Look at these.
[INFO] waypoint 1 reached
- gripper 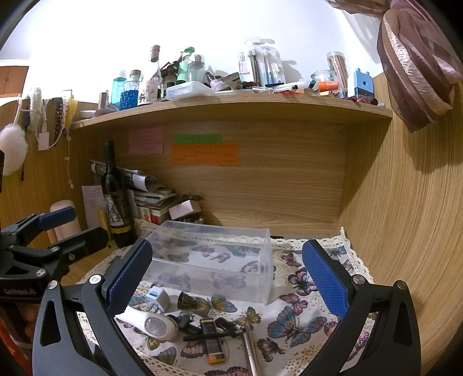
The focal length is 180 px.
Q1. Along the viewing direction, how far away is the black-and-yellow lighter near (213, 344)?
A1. 0.179 metres

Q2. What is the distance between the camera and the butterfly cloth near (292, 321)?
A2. 0.221 metres

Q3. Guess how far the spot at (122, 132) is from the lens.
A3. 0.544 metres

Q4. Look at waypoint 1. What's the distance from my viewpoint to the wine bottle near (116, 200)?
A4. 0.392 metres

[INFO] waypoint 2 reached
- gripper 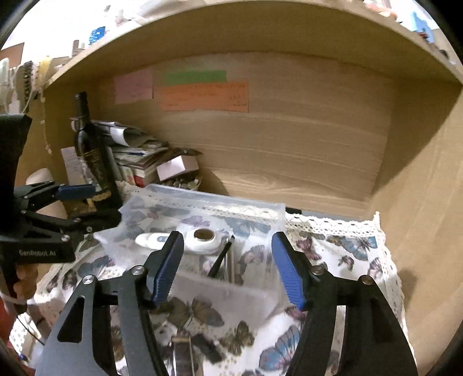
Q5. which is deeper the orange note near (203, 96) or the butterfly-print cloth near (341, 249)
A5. the orange note

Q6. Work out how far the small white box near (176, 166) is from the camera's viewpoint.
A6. 0.367 metres

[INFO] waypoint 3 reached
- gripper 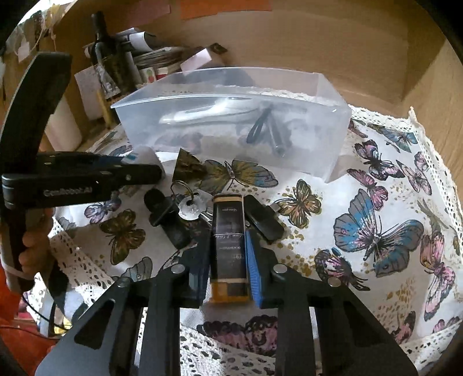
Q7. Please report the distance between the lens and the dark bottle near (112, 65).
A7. 0.230 metres

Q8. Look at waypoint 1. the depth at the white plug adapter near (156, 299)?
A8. 0.233 metres

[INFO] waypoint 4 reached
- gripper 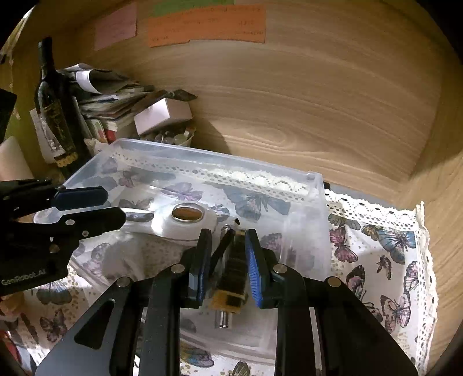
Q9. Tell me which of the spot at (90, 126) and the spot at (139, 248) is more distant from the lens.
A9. the spot at (90, 126)

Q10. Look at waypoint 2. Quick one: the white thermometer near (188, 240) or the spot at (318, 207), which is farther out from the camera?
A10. the spot at (318, 207)

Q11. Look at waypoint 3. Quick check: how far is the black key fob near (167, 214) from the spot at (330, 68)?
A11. 0.405 metres

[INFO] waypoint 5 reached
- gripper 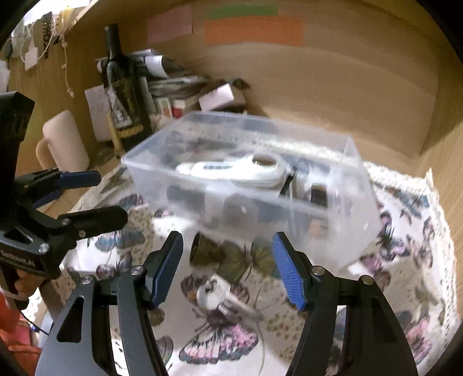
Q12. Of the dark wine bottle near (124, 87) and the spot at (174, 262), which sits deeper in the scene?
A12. the dark wine bottle near (124, 87)

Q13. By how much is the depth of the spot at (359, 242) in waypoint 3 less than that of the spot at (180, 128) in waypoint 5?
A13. 0.154 metres

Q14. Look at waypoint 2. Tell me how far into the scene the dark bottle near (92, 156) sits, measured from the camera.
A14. 0.287 metres

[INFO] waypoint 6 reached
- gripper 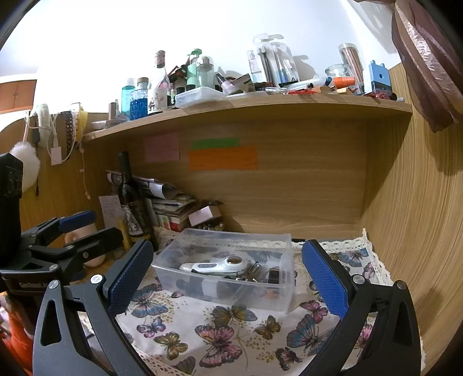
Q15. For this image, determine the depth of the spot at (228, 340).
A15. 0.208 metres

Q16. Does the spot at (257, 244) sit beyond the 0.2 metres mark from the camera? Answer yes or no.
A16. yes

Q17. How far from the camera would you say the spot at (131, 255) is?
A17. 0.086 metres

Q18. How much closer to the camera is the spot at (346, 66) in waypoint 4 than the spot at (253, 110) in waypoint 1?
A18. 0.162 metres

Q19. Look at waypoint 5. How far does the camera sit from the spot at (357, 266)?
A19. 0.142 metres

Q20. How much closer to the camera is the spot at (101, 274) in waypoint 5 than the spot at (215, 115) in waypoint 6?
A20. 0.159 metres

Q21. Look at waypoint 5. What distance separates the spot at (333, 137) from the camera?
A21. 0.211 metres

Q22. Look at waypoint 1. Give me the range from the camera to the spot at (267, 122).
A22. 0.452 metres

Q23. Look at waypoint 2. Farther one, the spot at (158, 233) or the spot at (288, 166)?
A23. the spot at (288, 166)

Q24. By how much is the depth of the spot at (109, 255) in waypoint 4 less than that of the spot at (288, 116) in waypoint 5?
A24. 0.180 metres

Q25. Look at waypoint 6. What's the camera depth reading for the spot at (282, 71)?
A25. 0.354 metres

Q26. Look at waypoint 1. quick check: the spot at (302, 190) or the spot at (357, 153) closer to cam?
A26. the spot at (357, 153)

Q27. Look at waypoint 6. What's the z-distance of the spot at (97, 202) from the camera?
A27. 0.454 metres

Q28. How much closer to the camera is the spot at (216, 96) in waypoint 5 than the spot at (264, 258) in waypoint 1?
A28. 0.055 metres

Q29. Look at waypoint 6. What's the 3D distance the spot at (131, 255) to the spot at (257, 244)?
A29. 0.413 metres

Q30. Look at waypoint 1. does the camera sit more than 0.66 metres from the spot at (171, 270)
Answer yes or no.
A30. no

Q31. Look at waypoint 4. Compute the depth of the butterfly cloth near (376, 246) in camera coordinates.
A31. 0.172 metres

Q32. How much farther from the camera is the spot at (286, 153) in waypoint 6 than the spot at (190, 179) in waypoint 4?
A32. 0.191 metres

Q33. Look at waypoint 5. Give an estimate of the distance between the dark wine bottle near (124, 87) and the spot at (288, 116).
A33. 0.328 metres

